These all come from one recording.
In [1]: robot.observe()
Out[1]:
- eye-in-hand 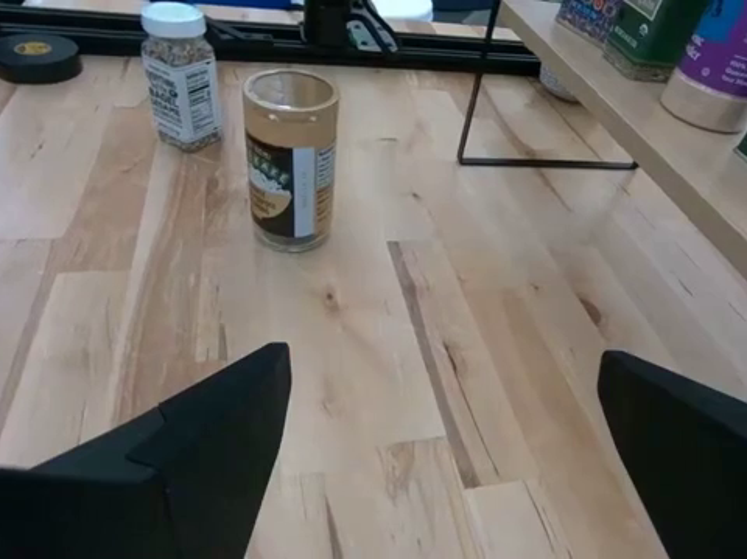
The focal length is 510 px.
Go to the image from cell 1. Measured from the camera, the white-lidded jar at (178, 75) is 39 cm away.
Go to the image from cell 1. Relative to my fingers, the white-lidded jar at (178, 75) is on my left.
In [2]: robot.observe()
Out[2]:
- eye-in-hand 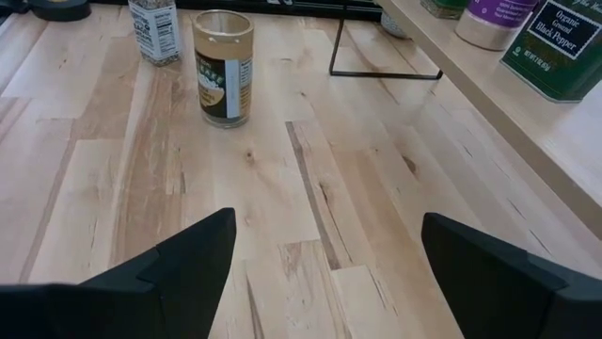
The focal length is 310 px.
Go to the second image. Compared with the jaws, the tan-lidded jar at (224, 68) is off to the left.
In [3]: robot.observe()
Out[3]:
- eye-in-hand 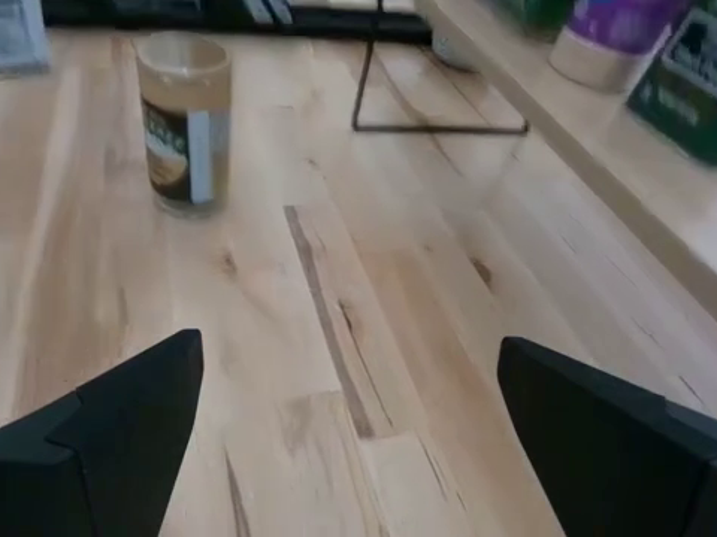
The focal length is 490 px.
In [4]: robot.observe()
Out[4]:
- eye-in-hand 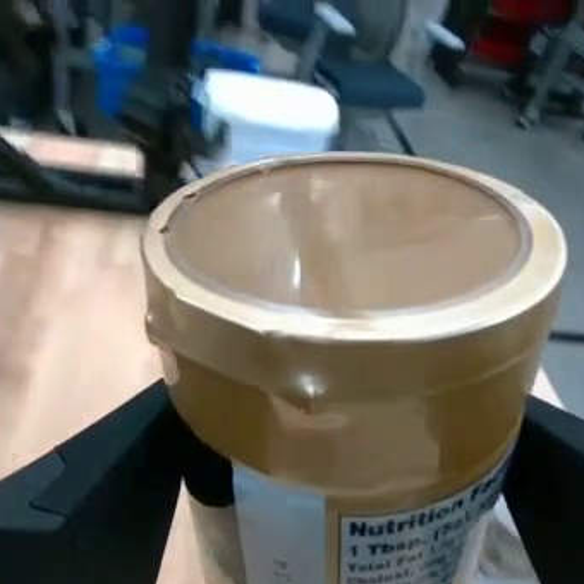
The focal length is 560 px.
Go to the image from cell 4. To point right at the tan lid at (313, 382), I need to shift 1 cm to the left and 3 cm up.
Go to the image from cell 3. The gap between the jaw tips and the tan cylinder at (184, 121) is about 24 cm.
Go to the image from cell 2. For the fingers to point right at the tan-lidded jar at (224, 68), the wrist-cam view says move up.
